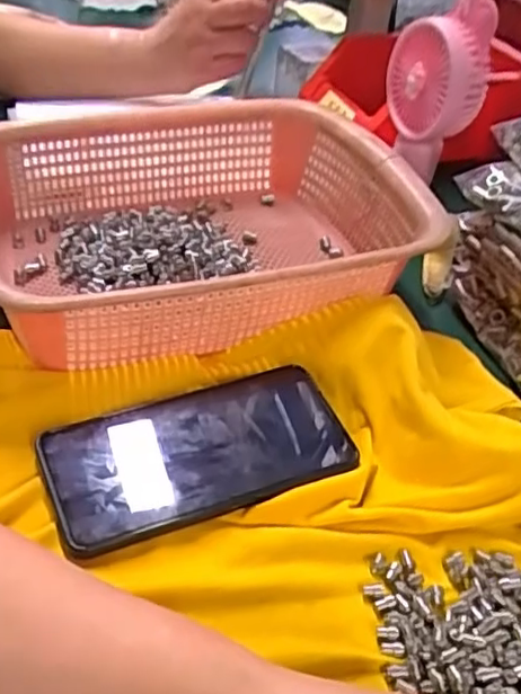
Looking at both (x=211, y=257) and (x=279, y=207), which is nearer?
(x=211, y=257)

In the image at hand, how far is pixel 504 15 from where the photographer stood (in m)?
0.809

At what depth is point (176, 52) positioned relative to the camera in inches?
25.78

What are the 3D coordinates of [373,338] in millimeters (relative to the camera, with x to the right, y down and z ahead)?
(64, -3, 414)

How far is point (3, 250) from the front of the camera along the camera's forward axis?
0.492m

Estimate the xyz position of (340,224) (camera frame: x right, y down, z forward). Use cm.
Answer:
(5.9, -9.1, 57.0)

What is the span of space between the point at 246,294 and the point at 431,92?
23.0cm

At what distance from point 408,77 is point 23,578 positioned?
43.7 cm

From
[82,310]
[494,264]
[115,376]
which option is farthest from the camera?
[494,264]

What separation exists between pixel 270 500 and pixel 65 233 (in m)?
0.263

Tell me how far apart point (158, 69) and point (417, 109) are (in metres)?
0.241

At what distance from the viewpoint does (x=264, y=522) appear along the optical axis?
13.93 inches

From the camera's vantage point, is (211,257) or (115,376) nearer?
(115,376)

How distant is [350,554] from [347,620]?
0.036 metres

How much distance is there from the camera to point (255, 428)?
38.1cm

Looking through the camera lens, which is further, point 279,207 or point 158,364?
point 279,207

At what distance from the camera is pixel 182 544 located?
1.109ft

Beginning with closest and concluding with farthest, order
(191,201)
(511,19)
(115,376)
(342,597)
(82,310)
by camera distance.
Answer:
1. (342,597)
2. (82,310)
3. (115,376)
4. (191,201)
5. (511,19)

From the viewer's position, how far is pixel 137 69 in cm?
65.6

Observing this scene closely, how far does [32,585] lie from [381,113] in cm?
51.4

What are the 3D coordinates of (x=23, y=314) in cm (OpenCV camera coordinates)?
(-12.1, -1.6, 35.4)

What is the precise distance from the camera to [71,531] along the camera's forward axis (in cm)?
32.7

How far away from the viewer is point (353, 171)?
550 mm
